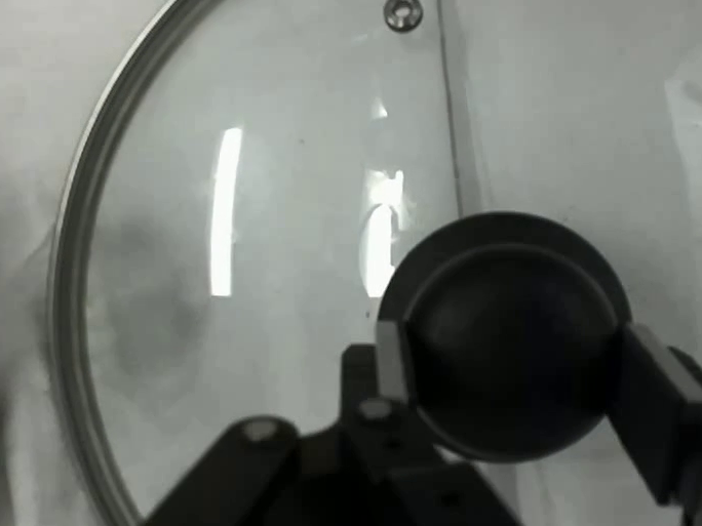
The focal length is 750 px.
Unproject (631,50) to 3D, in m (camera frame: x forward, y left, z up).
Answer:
(0.200, -0.075, 0.056)

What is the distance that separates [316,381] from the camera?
0.22 m

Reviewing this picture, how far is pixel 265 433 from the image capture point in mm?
115

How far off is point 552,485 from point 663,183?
0.09 m

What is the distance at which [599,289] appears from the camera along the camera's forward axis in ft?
0.53

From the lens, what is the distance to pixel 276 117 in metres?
0.21

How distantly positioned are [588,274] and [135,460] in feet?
0.47

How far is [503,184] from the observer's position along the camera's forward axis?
0.21 metres

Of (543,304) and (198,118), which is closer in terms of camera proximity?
(543,304)

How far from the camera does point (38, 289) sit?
0.23 m

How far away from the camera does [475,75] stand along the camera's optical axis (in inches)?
8.11

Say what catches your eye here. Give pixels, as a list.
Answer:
- glass lid [532, 157]

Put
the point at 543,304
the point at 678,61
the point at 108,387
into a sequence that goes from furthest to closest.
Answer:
the point at 108,387, the point at 678,61, the point at 543,304

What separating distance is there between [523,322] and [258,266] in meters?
0.09

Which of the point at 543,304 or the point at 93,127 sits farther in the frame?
the point at 93,127

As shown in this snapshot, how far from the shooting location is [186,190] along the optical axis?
0.717 ft

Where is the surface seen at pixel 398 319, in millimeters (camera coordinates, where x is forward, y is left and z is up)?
(169, -11, -13)
